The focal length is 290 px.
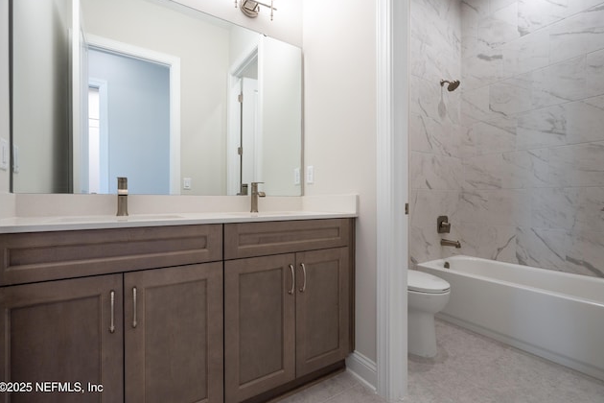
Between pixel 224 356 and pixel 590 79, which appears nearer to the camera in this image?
pixel 224 356

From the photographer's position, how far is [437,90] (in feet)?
8.56

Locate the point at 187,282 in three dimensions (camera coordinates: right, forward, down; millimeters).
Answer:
(-431, 1093, 305)

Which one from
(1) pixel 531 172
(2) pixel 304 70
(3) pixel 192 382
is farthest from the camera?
(1) pixel 531 172

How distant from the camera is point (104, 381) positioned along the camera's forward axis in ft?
3.12

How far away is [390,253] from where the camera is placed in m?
1.38

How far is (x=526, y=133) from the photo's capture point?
240 cm

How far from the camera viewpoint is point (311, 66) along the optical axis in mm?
1927

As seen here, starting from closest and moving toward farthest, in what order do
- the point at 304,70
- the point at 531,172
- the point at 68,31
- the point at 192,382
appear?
the point at 192,382 < the point at 68,31 < the point at 304,70 < the point at 531,172

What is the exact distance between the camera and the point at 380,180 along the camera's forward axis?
1406 mm

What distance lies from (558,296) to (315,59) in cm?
205

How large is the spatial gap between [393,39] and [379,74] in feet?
0.53

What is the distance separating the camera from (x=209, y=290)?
1.14 meters

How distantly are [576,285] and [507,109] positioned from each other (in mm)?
1487

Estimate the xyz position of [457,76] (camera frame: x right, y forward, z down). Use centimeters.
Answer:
(151, 280, -122)

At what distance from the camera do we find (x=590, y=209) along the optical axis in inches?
82.1

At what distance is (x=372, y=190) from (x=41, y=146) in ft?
5.03

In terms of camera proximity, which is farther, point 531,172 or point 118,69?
point 531,172

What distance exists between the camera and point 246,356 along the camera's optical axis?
4.05 ft

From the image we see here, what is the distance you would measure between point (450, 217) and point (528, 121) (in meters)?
1.01

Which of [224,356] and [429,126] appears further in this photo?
[429,126]

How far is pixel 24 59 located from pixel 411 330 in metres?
2.40

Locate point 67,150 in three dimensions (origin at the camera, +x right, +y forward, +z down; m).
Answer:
(-1.10, 1.36, -0.24)
